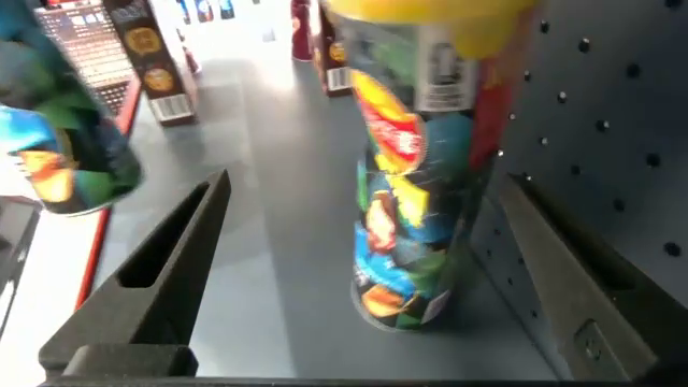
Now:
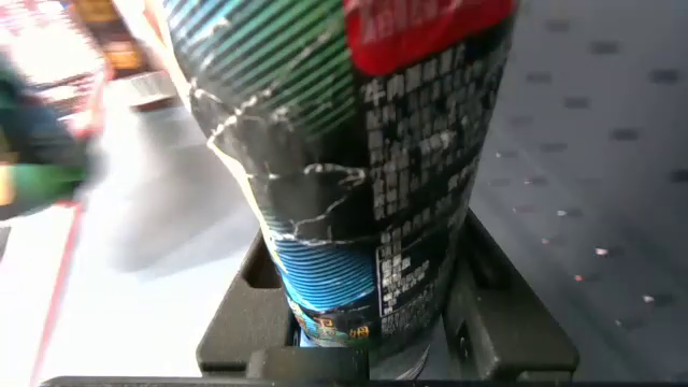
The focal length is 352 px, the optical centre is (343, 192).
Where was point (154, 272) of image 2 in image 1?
hidden
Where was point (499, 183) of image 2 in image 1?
hidden
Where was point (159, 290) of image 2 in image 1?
hidden
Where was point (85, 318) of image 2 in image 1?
hidden
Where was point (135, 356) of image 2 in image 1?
hidden
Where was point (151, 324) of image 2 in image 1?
hidden
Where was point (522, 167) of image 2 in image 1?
hidden
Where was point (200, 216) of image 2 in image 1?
hidden
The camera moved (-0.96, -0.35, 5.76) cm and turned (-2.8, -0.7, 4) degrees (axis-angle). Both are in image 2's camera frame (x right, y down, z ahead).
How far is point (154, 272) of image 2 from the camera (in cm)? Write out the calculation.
In image 1: hidden, so can't triangulate
Depth ≈ 25.2 cm
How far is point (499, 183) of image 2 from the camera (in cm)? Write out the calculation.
In image 1: hidden, so can't triangulate
Depth ≈ 24.1 cm
